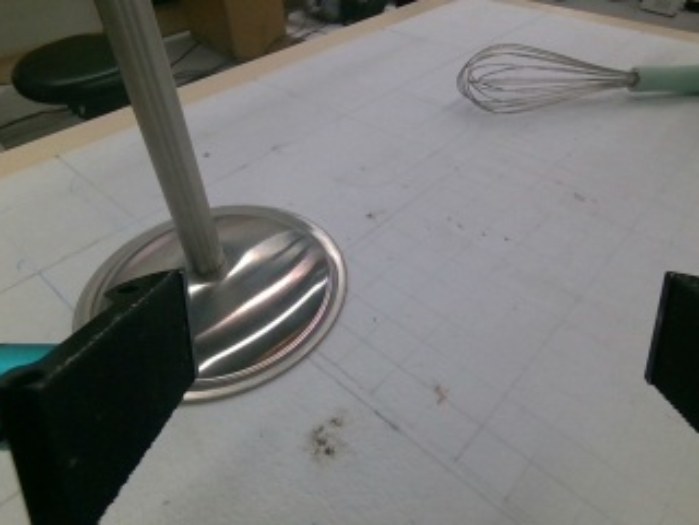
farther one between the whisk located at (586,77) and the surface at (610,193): the whisk located at (586,77)
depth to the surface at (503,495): 7 in
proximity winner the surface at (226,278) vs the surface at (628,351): the surface at (628,351)
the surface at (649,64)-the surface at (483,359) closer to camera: the surface at (483,359)
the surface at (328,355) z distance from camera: 9 in
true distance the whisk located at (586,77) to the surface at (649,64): 3 in
